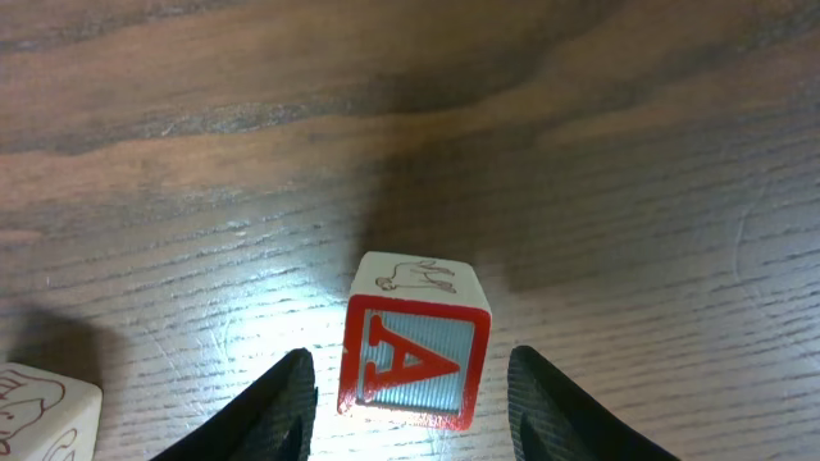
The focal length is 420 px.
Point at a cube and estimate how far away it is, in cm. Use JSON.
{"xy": [417, 324], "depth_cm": 8.4}
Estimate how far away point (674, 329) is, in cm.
11.6
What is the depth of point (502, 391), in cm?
12.2
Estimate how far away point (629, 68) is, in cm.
10.1
